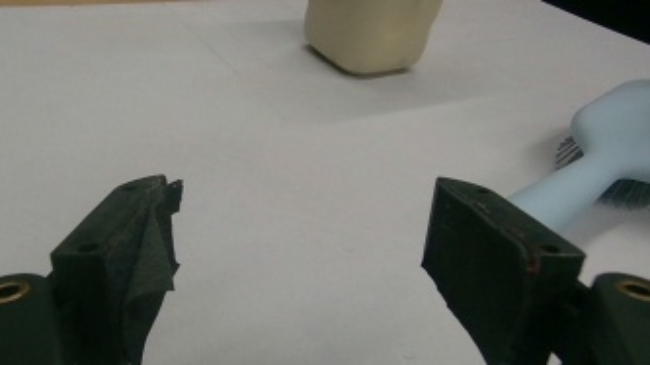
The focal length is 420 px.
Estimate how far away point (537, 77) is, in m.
0.377
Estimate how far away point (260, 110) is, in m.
0.267
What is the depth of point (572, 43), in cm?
46.7
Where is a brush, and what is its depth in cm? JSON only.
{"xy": [617, 161], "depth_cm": 21.5}
